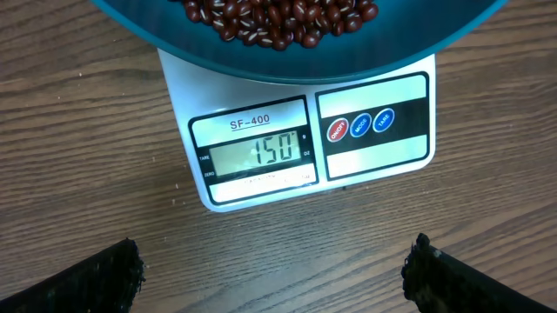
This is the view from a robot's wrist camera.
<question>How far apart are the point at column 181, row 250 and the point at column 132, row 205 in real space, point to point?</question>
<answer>1.8 inches</answer>
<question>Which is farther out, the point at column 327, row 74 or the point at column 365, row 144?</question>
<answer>The point at column 365, row 144</answer>
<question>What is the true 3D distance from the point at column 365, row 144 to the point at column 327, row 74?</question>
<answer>3.9 inches</answer>
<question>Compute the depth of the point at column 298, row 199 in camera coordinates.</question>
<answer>7.8 inches</answer>
